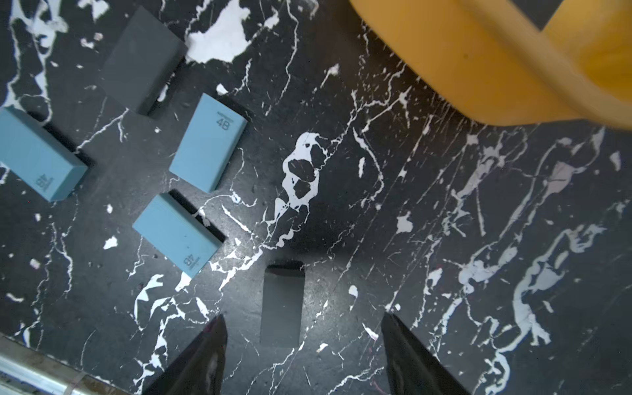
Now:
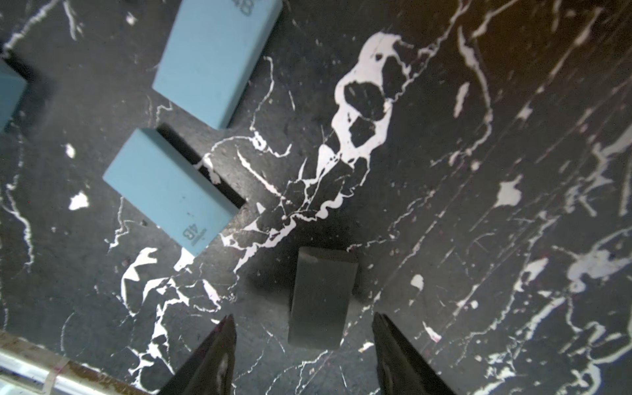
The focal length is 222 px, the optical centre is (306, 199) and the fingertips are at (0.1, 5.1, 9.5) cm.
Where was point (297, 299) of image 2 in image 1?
[265, 308]
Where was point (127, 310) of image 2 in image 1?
[137, 325]
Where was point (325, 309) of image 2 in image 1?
[285, 314]
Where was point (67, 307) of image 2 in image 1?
[91, 325]
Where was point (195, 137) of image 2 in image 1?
[194, 196]
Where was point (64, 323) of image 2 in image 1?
[86, 339]
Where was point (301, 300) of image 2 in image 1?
[268, 309]
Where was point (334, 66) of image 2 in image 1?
[281, 151]
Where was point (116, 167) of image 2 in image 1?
[142, 218]
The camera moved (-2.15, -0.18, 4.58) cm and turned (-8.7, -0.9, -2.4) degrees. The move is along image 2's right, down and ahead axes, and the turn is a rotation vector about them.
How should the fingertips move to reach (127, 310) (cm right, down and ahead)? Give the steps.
In image 1: (137, 325)
Lens distortion: small
Corrected for the turn = (137, 325) rotated by (8.7, 0.9, 2.4) degrees = (149, 276)
Parallax in y = 276 - 310 = -34 px
Pixels from centre = 276 - 199 = 77 px
Depth = (focal length * move down - pixels from centre * move ahead) / parallax = (222 * (-0.18) - 77 * 4.58) / (-34) = (-39.96 - 352.66) / (-34) = -392.62 / (-34) = 11.5 cm
Right of the camera ≈ -9.3 cm
Down from the camera ≈ 5.4 cm
From the fingertips = (right, down, depth) - fingertips = (-9.3, 5.4, 11.5) - (0.1, 5.1, 9.5) = (-9.4, 0.3, 2.0) cm
Between the fingers? no
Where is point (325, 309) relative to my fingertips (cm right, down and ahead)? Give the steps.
In image 1: (285, 314)
Lens distortion: small
Corrected for the turn = (285, 314) rotated by (8.7, 0.9, 2.4) degrees = (286, 273)
Parallax in x = 286 - 325 = -39 px
Pixels from centre = 286 - 306 = -20 px
Depth = (focal length * move right - pixels from centre * move ahead) / parallax = (222 * (-2.15) - (-20) * 4.58) / (-39) = (-477.3 - (-91.6)) / (-39) = -385.7 / (-39) = 9.9 cm
Right of the camera ≈ 0.8 cm
Down from the camera ≈ 4.6 cm
From the fingertips = (right, down, depth) - fingertips = (0.8, 4.6, 9.9) - (0.1, 5.1, 9.5) = (0.7, -0.5, 0.4) cm
Between the fingers? maybe
